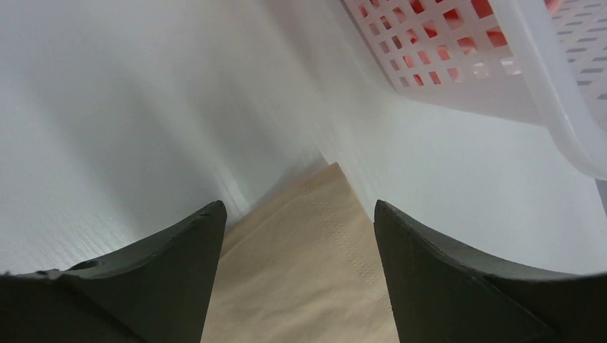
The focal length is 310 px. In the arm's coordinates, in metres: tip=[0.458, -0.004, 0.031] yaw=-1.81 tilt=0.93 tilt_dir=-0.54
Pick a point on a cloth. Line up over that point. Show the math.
Cloth: at (300, 291)
Where the gripper would land: (286, 203)
Gap right in the image ≈ 0.008 m
Gap up in the image ≈ -0.050 m
Image right, in the arm's axes = (cos(yaw), sin(yaw)) = (cos(-1.81), sin(-1.81)) = (-0.237, -0.972)
Image up, in the arm's axes = (-sin(yaw), cos(yaw)) = (0.972, -0.237)
Move = gap right * image right + gap up * image up = 0.008 * (-0.237, -0.972) + (-0.050) * (0.972, -0.237) = (-0.050, 0.004) m
New position = tip + move = (0.458, -0.004) + (-0.050, 0.004) = (0.408, 0.000) m
Distance to move = sqrt((-0.050)^2 + 0.004^2) = 0.050 m
Lined up to begin with (within 0.02 m)? 0.050 >= 0.02, so no
